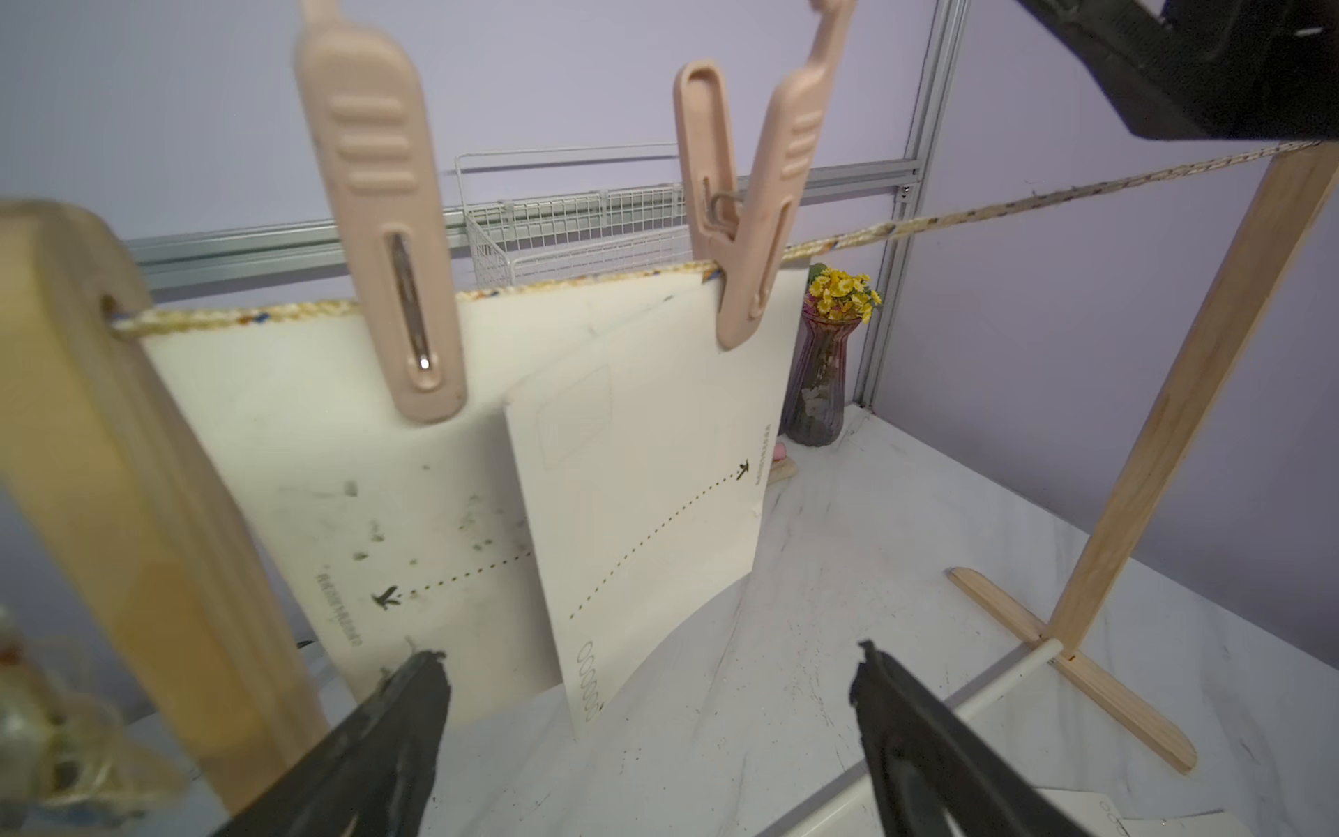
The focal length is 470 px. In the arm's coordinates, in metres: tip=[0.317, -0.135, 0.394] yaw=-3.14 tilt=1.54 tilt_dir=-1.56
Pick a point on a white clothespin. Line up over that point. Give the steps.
White clothespin: at (356, 71)
Going straight down, the gripper lands: below the picture
Error right in the picture ≈ -0.035 m
Error up in the picture ≈ 0.007 m
Picture right, in the arm's axes = (cos(yaw), sin(yaw)) = (cos(-3.14), sin(-3.14)) = (-1.000, -0.002)
Picture up, in the arm's axes = (-sin(yaw), cos(yaw)) = (0.002, -1.000)
Move = error right · picture right + error up · picture up = -0.035 · (-1.000, -0.002) + 0.007 · (0.002, -1.000) = (0.035, -0.007) m
New position = tip + move = (0.317, -0.135) + (0.035, -0.007) = (0.352, -0.142) m
Length of the move = √(0.035² + (-0.007)²) = 0.036 m
Lined up to begin with (within 0.02 m)? 0.036 ≥ 0.02, so no
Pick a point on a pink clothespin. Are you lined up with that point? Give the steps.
Pink clothespin: at (741, 239)
Going straight down, the gripper lands: below the picture
Error right in the picture ≈ 0.019 m
Error up in the picture ≈ 0.048 m
Picture right, in the arm's axes = (cos(yaw), sin(yaw)) = (cos(-3.14), sin(-3.14)) = (-1.000, -0.002)
Picture up, in the arm's axes = (-sin(yaw), cos(yaw)) = (0.002, -1.000)
Move = error right · picture right + error up · picture up = 0.019 · (-1.000, -0.002) + 0.048 · (0.002, -1.000) = (-0.019, -0.048) m
New position = tip + move = (0.317, -0.135) + (-0.019, -0.048) = (0.298, -0.183) m
Length of the move = √((-0.019)² + (-0.048)²) = 0.052 m
Lined up (within 0.02 m)? 0.052 ≥ 0.02, so no
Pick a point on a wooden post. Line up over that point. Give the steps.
Wooden post: at (114, 483)
Going straight down, the gripper lands: below the picture
Error right in the picture ≈ -0.078 m
Error up in the picture ≈ -0.006 m, after correcting for the viewing angle (in raw pixels, the point is above the landing spot)
Picture right, in the arm's axes = (cos(yaw), sin(yaw)) = (cos(-3.14), sin(-3.14)) = (-1.000, -0.002)
Picture up, in the arm's axes = (-sin(yaw), cos(yaw)) = (0.002, -1.000)
Move = error right · picture right + error up · picture up = -0.078 · (-1.000, -0.002) + (-0.006) · (0.002, -1.000) = (0.078, 0.006) m
New position = tip + move = (0.317, -0.135) + (0.078, 0.006) = (0.395, -0.129) m
Length of the move = √(0.078² + 0.006²) = 0.078 m
Lined up to begin with (within 0.02 m)? 0.078 ≥ 0.02, so no
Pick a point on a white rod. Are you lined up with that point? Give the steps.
White rod: at (858, 794)
Going straight down, the gripper lands: below the picture
Error right in the picture ≈ 0.161 m
Error up in the picture ≈ 0.145 m
Picture right, in the arm's axes = (cos(yaw), sin(yaw)) = (cos(-3.14), sin(-3.14)) = (-1.000, -0.002)
Picture up, in the arm's axes = (-sin(yaw), cos(yaw)) = (0.002, -1.000)
Move = error right · picture right + error up · picture up = 0.161 · (-1.000, -0.002) + 0.145 · (0.002, -1.000) = (-0.161, -0.145) m
New position = tip + move = (0.317, -0.135) + (-0.161, -0.145) = (0.156, -0.280) m
Length of the move = √((-0.161)² + (-0.145)²) = 0.217 m
Lined up (within 0.02 m)? 0.217 ≥ 0.02, so no
